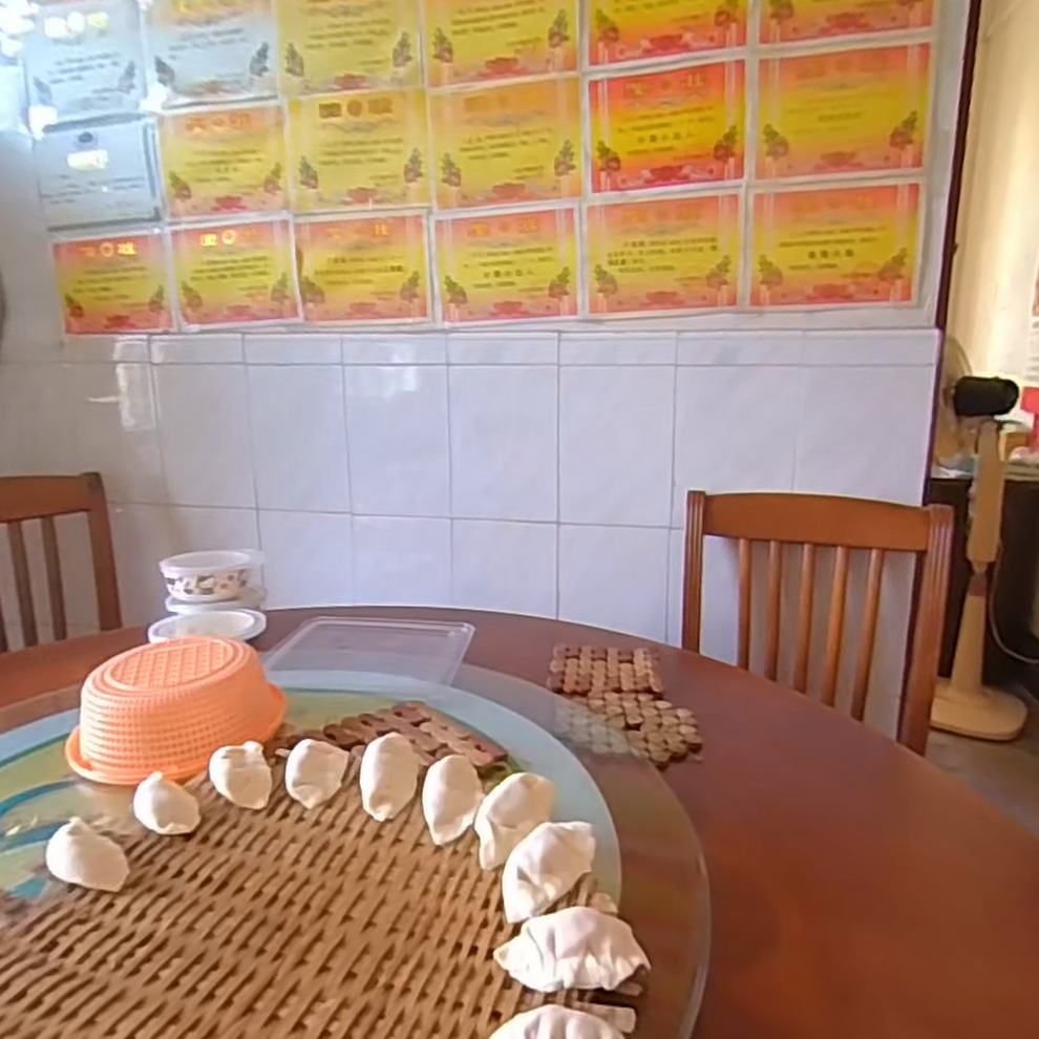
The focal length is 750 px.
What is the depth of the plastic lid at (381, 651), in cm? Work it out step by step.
Edge pixels: (274, 647), (464, 656)
Actual size: about 21.8 cm
Apparent size = sqrt((464 - 274)^2 + (656 - 647)^2) = 190 px
Distance = focal length * actual size / apparent size = 750 * 21.8 / 190 = 86.1 cm
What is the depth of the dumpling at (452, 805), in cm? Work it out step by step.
Edge pixels: (451, 754), (451, 842)
Actual size: about 6.1 cm
Apparent size = 842 - 754 = 88 px
Distance = focal length * actual size / apparent size = 750 * 6.1 / 88 = 52.0 cm
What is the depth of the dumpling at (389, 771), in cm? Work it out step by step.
Edge pixels: (390, 733), (390, 820)
Actual size: about 6.3 cm
Apparent size = 820 - 733 = 87 px
Distance = focal length * actual size / apparent size = 750 * 6.3 / 87 = 54.3 cm
